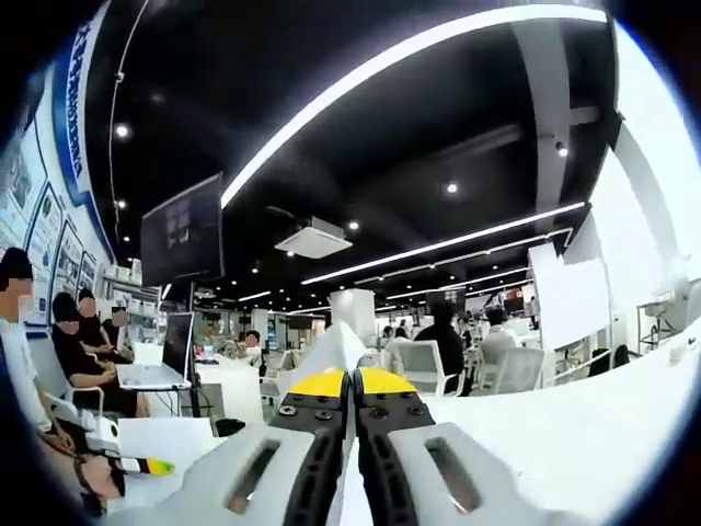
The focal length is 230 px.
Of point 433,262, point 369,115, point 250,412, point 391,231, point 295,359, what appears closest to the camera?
point 250,412

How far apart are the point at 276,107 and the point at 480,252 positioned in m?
4.83

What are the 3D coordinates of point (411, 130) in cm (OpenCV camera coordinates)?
(61.8, -139.8, 202.6)

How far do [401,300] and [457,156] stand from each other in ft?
13.42

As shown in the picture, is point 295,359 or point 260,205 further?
point 260,205

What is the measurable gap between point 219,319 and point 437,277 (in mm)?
5755

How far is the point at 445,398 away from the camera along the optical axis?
833mm

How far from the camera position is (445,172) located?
8.444ft

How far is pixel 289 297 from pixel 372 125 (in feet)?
14.91

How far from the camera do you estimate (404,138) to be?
213.1cm

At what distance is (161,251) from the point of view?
2.315ft

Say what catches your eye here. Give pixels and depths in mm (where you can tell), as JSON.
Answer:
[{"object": "dark hanging screen", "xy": [181, 230], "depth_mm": 680}, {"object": "white sheet", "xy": [164, 439]}]

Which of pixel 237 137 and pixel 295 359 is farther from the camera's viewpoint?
pixel 295 359

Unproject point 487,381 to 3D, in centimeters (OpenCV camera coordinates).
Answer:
(142.6, 120.7, 187.6)

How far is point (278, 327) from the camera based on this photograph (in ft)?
17.27

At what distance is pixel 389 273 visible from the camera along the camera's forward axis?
17.661ft

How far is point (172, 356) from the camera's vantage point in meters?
0.63

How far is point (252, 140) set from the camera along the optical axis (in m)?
2.05
